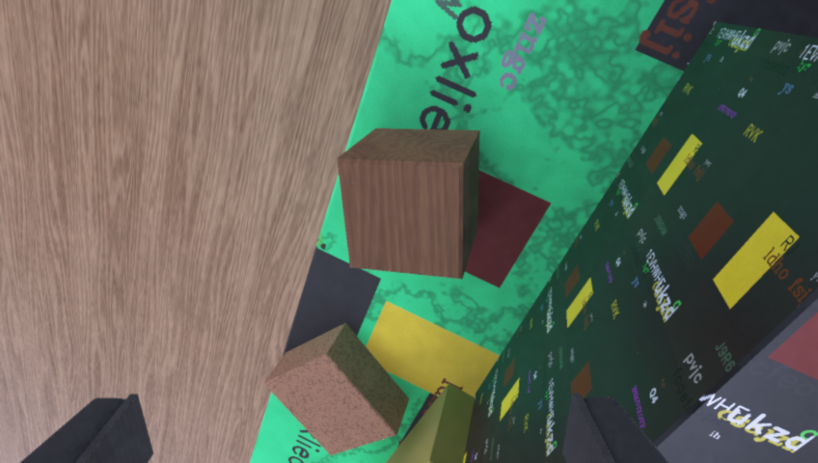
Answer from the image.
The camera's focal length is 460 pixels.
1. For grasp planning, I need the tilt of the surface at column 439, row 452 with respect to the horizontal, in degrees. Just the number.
90
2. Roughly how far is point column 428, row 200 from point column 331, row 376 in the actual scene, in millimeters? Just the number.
153
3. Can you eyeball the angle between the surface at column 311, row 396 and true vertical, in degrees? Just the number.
90
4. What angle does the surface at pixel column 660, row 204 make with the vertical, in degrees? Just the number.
0
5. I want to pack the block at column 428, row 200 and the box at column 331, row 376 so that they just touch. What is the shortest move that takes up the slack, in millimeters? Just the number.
84
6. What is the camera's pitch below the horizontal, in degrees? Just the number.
59
